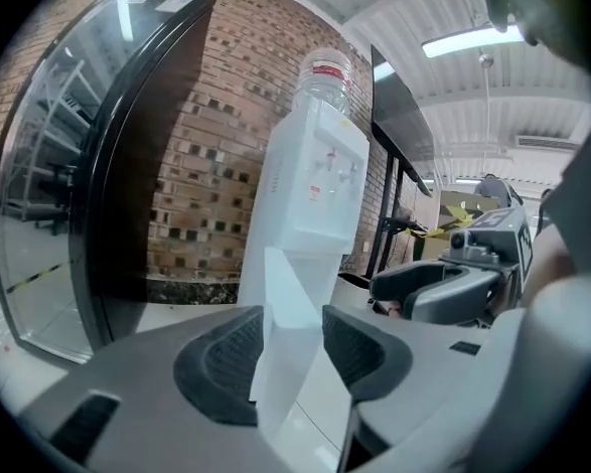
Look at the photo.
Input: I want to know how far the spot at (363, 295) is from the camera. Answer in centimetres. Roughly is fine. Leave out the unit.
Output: 73
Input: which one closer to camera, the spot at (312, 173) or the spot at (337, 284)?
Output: spot at (312, 173)
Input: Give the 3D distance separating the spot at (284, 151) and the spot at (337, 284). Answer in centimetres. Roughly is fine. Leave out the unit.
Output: 72
